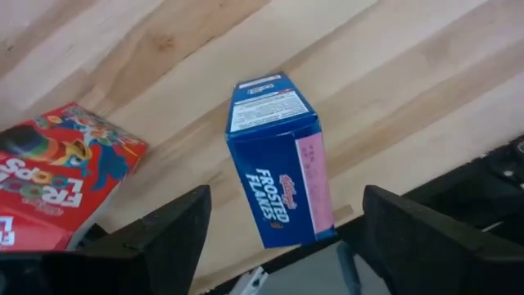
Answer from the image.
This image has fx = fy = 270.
Q: Would you say the end effector should go up or down, in its camera view, to point directly at the blue cereal box at (273, 131)? Answer in a sentence.
A: It has to go up to point at the blue cereal box at (273, 131).
Q: Still short of the blue cereal box at (273, 131) after the jaws advance 3 cm straight ahead?
A: no
